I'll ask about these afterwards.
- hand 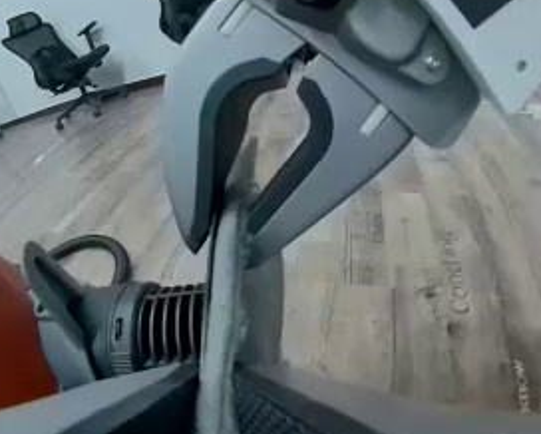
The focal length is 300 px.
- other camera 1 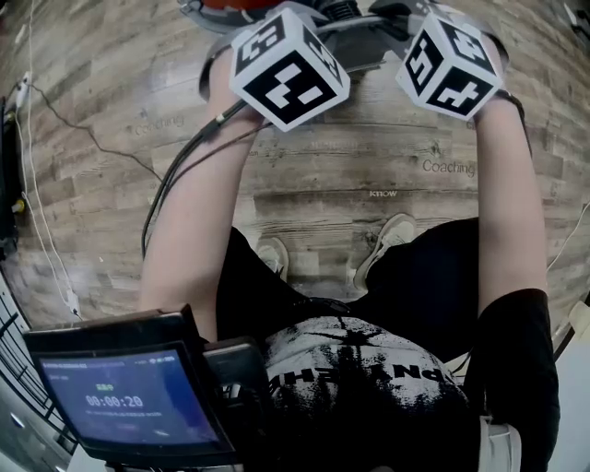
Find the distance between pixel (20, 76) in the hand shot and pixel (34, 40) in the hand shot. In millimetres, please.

953 mm

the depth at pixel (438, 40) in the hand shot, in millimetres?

99 mm

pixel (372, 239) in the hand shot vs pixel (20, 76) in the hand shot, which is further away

Pixel (20, 76) in the hand shot

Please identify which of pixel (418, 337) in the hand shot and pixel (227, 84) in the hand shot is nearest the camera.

Pixel (227, 84) in the hand shot

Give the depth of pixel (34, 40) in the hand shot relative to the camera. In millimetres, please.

1996 mm

